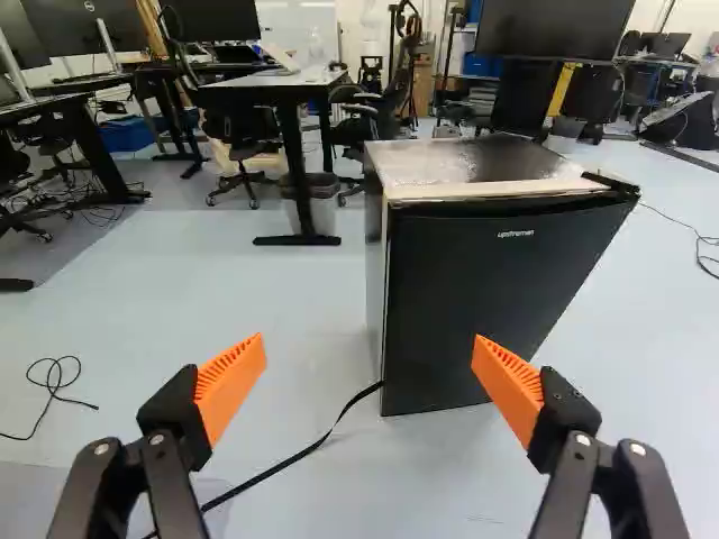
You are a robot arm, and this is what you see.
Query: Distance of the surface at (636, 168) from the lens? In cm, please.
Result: 309.5cm
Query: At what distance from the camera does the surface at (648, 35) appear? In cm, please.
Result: 463.5cm
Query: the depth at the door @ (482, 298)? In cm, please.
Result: 59.8cm
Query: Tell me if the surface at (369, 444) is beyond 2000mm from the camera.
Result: no
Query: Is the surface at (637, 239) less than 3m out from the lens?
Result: yes
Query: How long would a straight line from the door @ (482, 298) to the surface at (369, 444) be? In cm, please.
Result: 60.4cm
